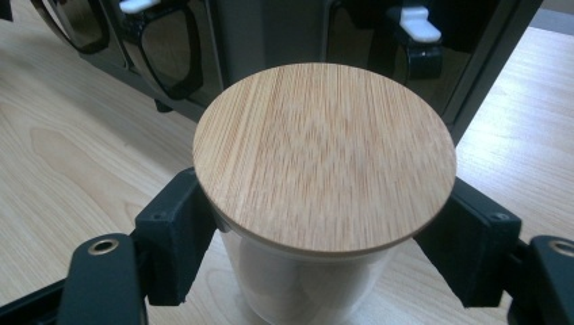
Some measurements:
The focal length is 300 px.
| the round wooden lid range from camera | 73 millimeters |
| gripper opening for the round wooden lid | 65 millimeters |
